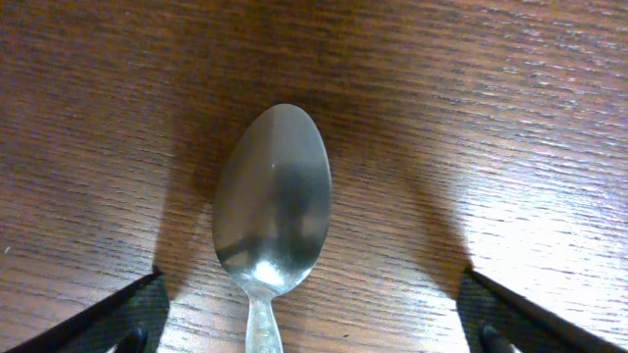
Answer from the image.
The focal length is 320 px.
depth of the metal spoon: 7.3 centimeters
